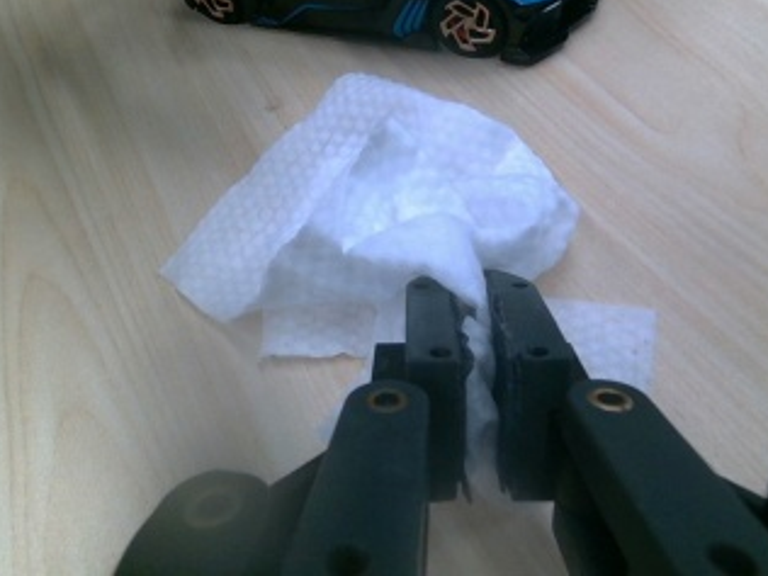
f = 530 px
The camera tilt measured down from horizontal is 60 deg.
